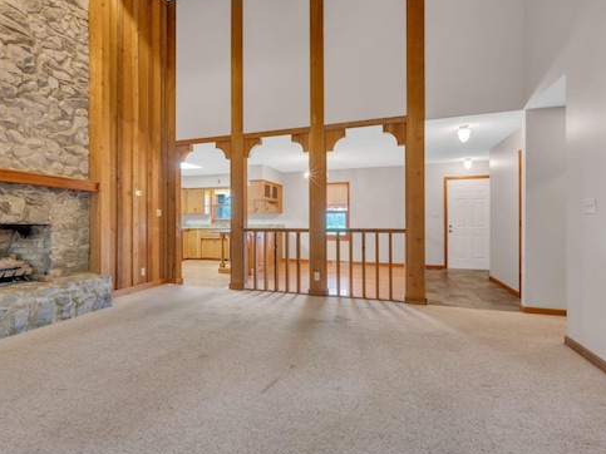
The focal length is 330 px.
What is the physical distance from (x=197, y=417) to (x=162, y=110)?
453 cm

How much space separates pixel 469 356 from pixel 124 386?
239 centimetres

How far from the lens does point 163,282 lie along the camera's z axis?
16.3 ft

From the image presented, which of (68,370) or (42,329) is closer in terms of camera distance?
(68,370)

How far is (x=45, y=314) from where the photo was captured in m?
2.99

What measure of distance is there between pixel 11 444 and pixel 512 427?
2.33 meters

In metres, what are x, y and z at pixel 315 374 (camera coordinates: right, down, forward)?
(0.07, 0.96, 2.18)

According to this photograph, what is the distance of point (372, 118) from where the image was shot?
13.4ft

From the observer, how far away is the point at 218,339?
2.75 m

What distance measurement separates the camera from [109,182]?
396cm

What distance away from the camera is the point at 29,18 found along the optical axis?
10.2 ft

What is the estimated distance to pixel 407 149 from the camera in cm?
402

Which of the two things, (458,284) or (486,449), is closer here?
(486,449)

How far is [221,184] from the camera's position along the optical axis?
878cm

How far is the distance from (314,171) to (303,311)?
181 centimetres

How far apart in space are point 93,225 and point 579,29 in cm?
513

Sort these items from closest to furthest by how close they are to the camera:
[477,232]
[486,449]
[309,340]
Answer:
[486,449]
[309,340]
[477,232]

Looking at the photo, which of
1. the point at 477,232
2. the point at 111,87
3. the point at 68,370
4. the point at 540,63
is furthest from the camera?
the point at 477,232

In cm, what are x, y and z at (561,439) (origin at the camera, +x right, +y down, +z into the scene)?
(118, 97, 164)

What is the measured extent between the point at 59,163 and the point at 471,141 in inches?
226

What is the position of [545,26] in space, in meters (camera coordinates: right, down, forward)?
(2.29, -1.91, 3.23)

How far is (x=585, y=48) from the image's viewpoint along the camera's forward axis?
259cm

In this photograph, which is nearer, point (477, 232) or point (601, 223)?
point (601, 223)
